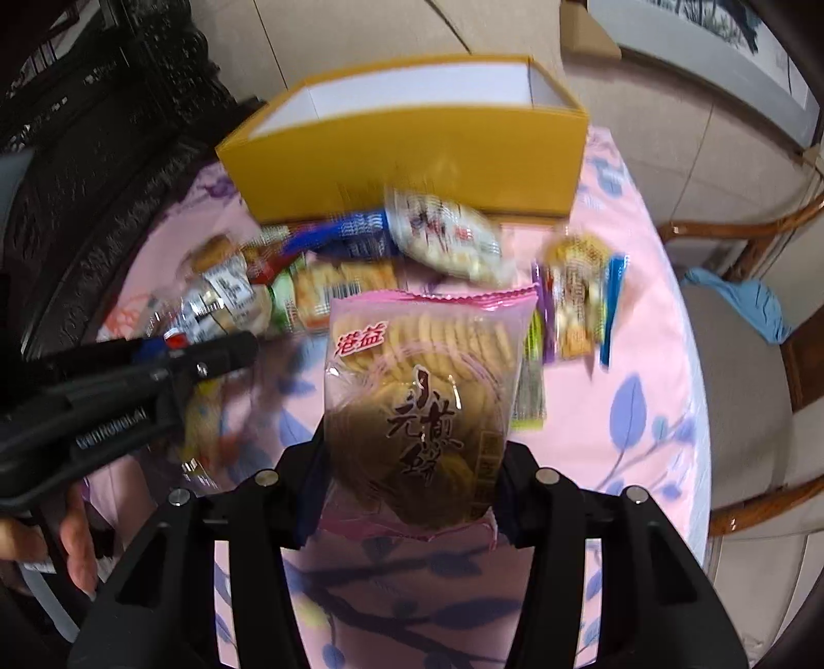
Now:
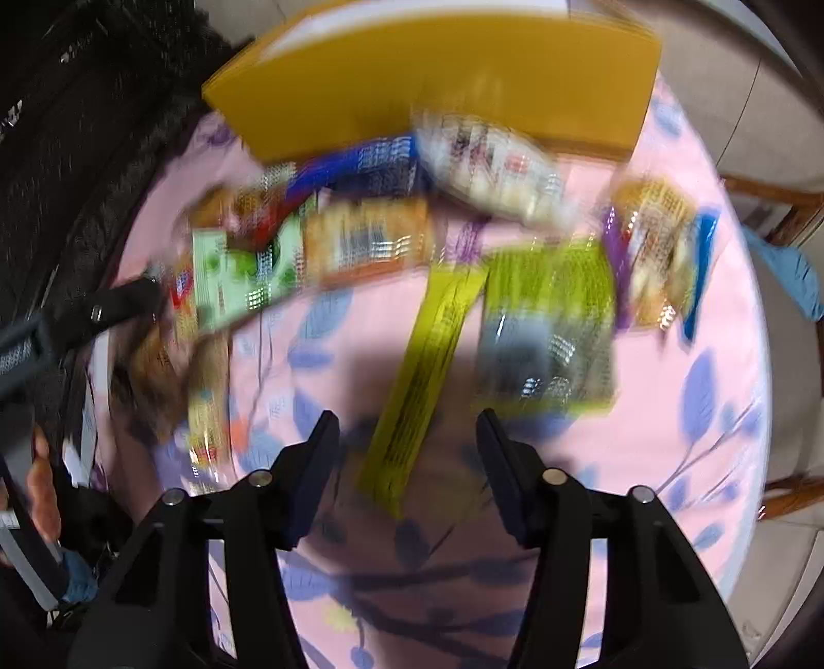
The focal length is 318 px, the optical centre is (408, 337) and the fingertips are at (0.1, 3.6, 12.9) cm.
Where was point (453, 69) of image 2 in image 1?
[419, 154]
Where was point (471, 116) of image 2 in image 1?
[430, 195]
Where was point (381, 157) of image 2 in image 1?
[359, 227]
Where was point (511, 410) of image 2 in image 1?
[459, 427]
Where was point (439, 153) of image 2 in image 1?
[403, 226]
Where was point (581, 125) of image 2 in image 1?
[523, 196]
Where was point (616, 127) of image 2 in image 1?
[552, 197]
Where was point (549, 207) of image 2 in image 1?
[491, 266]
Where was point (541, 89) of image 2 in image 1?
[488, 169]
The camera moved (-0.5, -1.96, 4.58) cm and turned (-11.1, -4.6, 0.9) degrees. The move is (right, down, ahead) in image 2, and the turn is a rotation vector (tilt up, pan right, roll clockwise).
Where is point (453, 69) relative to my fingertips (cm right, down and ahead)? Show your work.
In image 1: (419, 154)
Lens distortion: too large to triangulate
Depth by eye ~ 14.0 cm
Right of the camera ~ 2.7 cm
Down from the camera ~ -16.3 cm
From the fingertips = (right, down, depth) - fingertips = (2.7, -16.3, 14.0) - (0.1, 3.6, 12.9) = (2.6, -19.9, 1.1) cm
Between the fingers? no
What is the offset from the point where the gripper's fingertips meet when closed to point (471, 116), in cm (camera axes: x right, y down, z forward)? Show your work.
In image 1: (430, 195)
Lens distortion: too large to triangulate
Depth by eye ~ 17.5 cm
Right of the camera ~ 4.3 cm
Down from the camera ~ -15.1 cm
From the fingertips = (right, down, depth) - fingertips = (4.3, -15.1, 17.5) - (0.1, 3.6, 12.9) = (4.2, -18.7, 4.6) cm
Between the fingers? no
